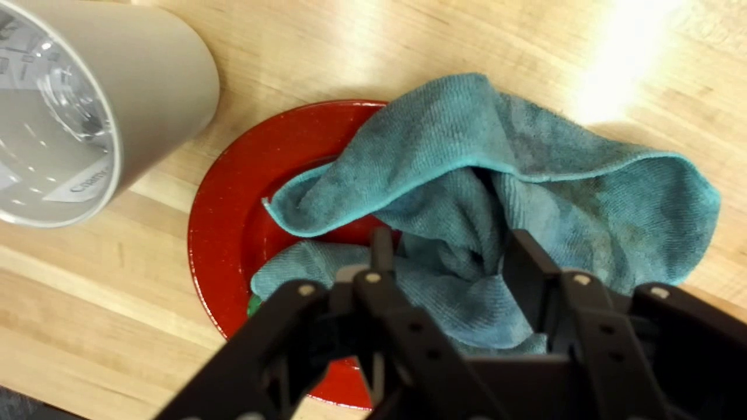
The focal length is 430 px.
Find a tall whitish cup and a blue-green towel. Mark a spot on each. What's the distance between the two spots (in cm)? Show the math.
Tall whitish cup: pixel (169, 76), depth ≈ 21.3 cm
Blue-green towel: pixel (431, 134), depth ≈ 20.3 cm
Difference across the image ≈ 13.2 cm
Depth difference = 21.3 - 20.3 = 1.0 cm
Distance = √(difference across the image² + depth difference²) = √(13.2² + 1.0²) = 13.2 cm
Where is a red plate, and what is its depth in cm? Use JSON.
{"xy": [219, 203], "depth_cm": 29.5}
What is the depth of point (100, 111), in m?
0.170
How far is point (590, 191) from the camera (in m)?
0.252
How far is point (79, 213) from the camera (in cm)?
19.2
